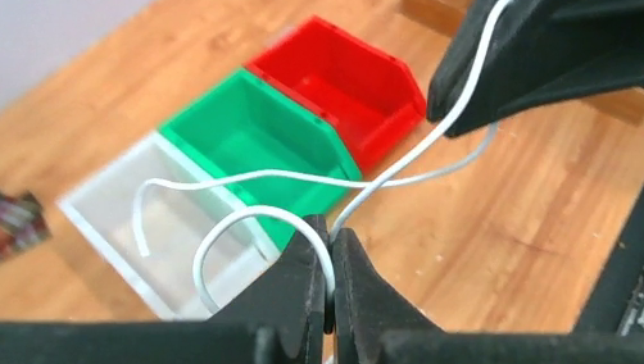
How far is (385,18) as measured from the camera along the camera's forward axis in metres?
0.775

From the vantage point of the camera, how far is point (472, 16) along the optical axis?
0.433ft

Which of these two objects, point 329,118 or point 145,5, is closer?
point 329,118

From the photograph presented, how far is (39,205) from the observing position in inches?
24.53

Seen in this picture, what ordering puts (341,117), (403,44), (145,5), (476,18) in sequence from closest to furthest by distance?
(476,18), (341,117), (403,44), (145,5)

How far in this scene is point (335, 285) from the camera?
4.00 inches

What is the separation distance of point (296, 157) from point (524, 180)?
0.837ft

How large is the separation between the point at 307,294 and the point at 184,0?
812mm

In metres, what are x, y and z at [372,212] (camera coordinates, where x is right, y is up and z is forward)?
(0.055, -0.032, 0.595)

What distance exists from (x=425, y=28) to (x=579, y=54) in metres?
0.642

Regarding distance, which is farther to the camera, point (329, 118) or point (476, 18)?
point (329, 118)

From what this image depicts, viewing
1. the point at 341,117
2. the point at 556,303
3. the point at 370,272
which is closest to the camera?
the point at 370,272

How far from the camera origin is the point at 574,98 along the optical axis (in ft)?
0.479

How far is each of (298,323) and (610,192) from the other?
600mm

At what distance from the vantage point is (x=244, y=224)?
1.730ft

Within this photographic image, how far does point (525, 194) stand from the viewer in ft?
1.955

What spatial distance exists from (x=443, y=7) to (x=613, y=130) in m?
0.263

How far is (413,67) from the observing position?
2.355ft

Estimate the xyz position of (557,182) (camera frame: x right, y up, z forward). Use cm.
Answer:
(25.9, -0.1, 60.2)

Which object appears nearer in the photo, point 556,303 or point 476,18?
point 476,18

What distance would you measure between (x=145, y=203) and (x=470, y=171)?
1.190ft

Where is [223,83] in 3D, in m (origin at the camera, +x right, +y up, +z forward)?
(-0.107, 0.108, 0.606)

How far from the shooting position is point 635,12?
150mm
